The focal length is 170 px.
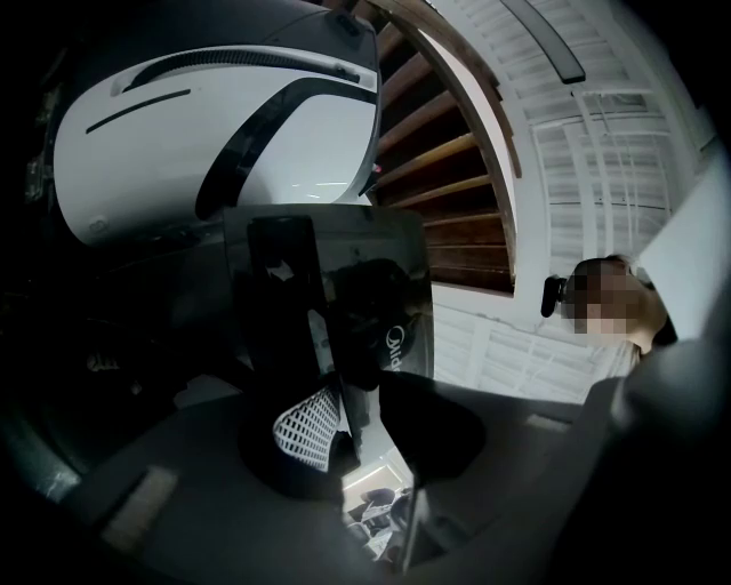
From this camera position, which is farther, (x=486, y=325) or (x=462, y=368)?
(x=462, y=368)

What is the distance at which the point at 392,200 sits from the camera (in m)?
1.60

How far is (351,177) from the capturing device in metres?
0.42

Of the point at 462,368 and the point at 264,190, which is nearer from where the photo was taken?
the point at 264,190

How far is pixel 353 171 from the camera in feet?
1.33

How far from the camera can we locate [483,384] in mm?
1832

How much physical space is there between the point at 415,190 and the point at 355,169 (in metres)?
1.19

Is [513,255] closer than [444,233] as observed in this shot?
Yes

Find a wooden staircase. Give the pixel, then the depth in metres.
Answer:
[447,150], 0.887 metres

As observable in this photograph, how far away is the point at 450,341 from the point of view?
86.82 inches

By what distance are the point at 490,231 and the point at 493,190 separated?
40.3 centimetres

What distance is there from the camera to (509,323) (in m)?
1.30

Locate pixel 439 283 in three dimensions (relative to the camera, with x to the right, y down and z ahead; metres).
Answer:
(0.959, -0.076, 1.963)

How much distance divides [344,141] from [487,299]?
1.72 metres

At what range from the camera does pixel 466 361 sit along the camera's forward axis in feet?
6.63

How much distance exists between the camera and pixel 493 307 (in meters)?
1.39

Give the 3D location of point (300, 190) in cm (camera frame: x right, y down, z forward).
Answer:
(-14.8, -25.3, 38.8)

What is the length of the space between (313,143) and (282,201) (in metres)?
0.16
